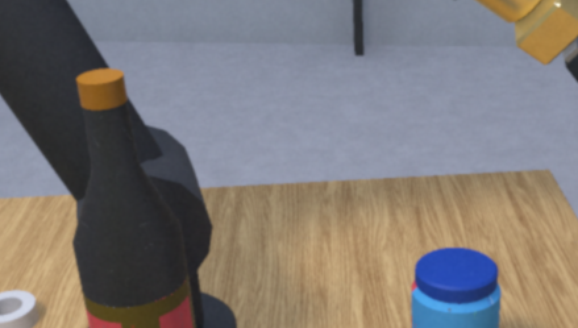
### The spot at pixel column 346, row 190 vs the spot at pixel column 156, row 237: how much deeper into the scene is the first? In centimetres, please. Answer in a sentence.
With the spot at pixel column 156, row 237 set to zero depth, the spot at pixel column 346, row 190 sits at 49 cm.

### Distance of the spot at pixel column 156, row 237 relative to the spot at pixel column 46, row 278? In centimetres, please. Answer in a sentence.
The distance separating the spot at pixel column 46, row 278 and the spot at pixel column 156, row 237 is roughly 39 cm.

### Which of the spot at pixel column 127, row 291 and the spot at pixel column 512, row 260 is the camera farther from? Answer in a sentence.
Looking at the spot at pixel column 127, row 291 and the spot at pixel column 512, row 260, the one further back is the spot at pixel column 512, row 260.

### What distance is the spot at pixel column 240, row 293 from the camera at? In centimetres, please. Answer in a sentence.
The distance from the camera to the spot at pixel column 240, row 293 is 88 cm.

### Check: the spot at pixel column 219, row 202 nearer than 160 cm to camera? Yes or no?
yes

